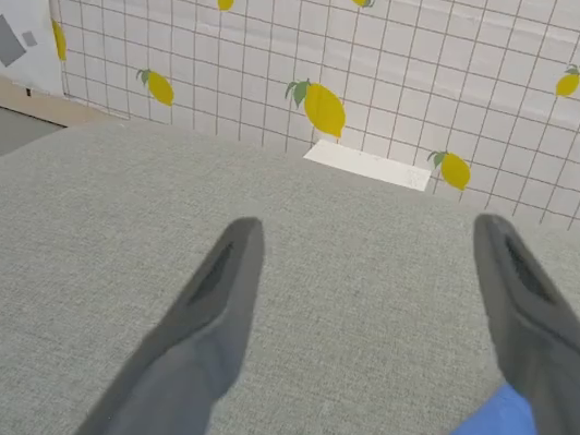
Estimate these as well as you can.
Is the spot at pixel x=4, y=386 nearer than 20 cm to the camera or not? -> no
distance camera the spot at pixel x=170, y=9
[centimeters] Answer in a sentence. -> It's 98.7 cm away.
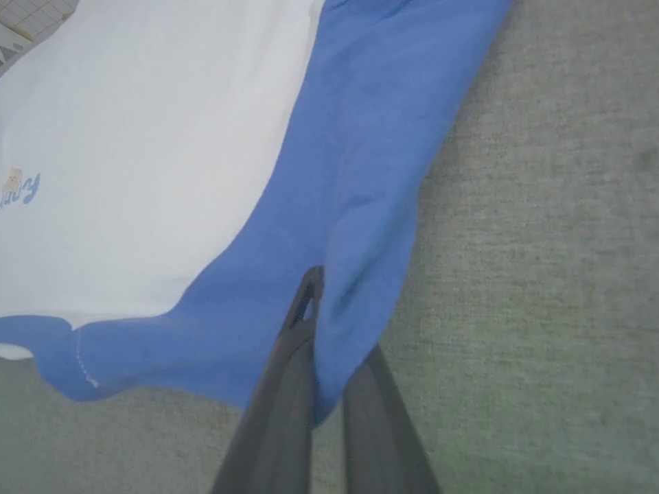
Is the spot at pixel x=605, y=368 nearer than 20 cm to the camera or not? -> yes
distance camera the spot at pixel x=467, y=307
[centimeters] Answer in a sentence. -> It's 11.0 cm away.
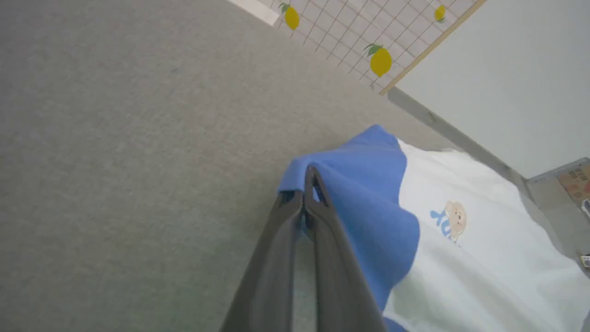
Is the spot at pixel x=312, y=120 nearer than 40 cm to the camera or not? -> yes
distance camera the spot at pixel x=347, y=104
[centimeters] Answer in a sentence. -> It's 27.3 cm away.
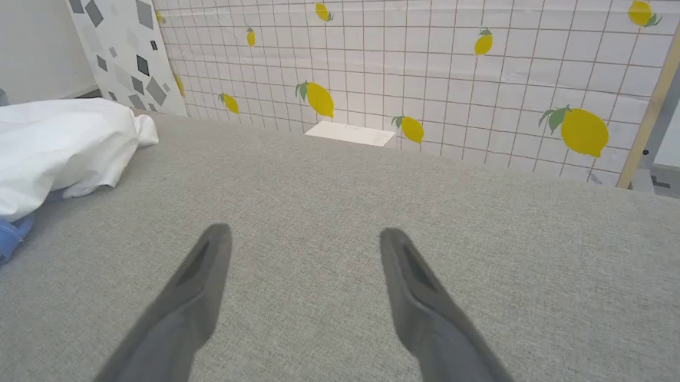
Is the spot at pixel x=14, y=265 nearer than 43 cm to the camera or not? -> yes
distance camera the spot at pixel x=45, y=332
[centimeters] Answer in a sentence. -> It's 22.4 cm away.
